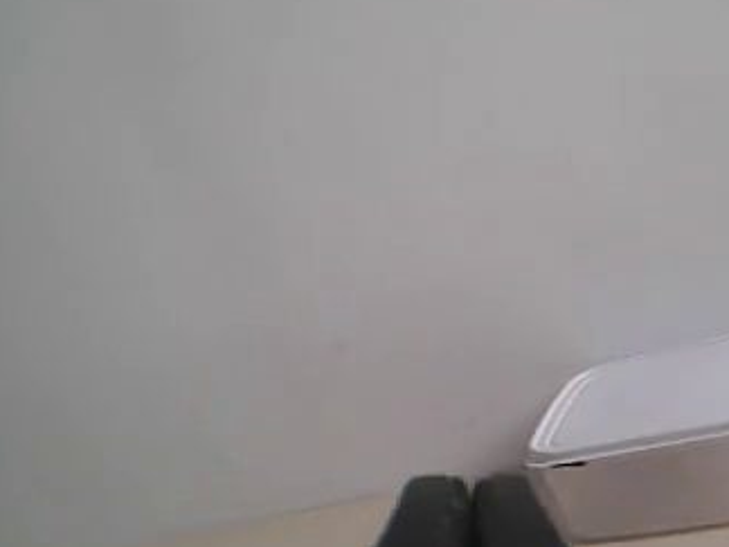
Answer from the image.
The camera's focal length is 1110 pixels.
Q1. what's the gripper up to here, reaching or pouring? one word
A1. reaching

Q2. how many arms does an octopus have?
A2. eight arms

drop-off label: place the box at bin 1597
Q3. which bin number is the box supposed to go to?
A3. bin 1597

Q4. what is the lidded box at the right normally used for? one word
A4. storage

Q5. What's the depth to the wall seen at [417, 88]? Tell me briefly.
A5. Roughly 75.9cm from the viewpoint.

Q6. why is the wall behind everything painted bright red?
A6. it isn't red, the wall is a plain greyish white.

